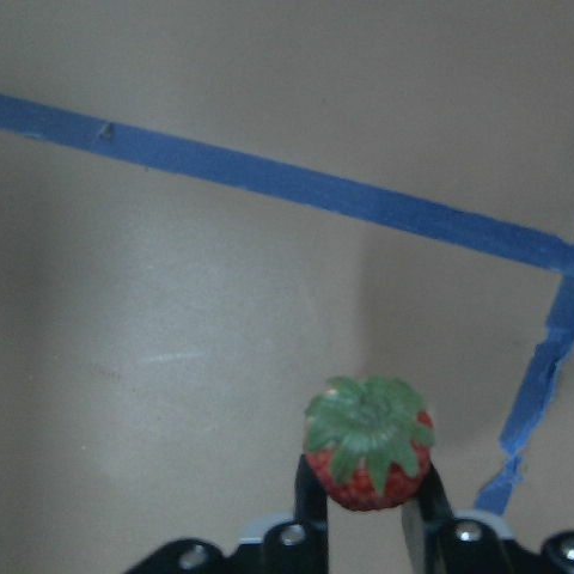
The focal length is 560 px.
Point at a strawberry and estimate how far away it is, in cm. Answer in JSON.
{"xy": [370, 437], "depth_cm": 12.8}
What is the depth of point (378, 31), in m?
0.14
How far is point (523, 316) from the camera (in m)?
0.16
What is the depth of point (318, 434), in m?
0.13
